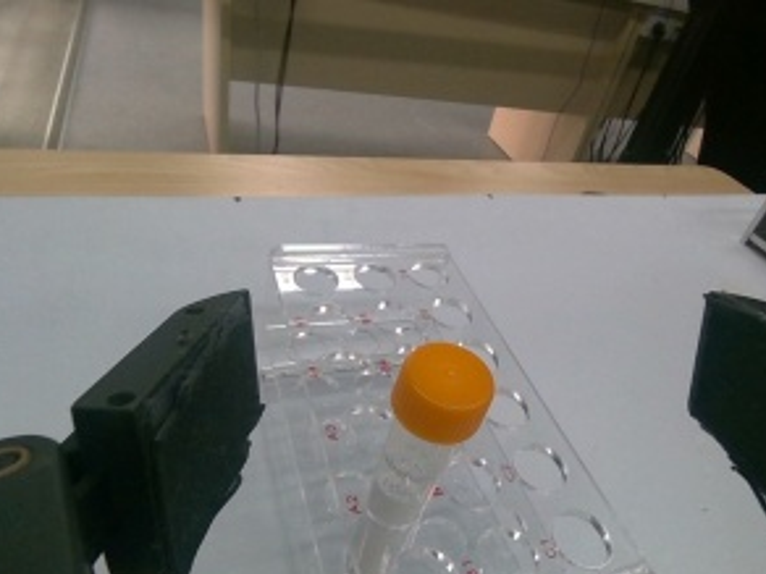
Does a 2 inches opening suffice to grasp the orange cap at 442,397 across its width? (yes/no) -> yes
Please report the distance between the lens and the orange cap at 442,397. [inches] A rough figure will do. -> about 5 inches
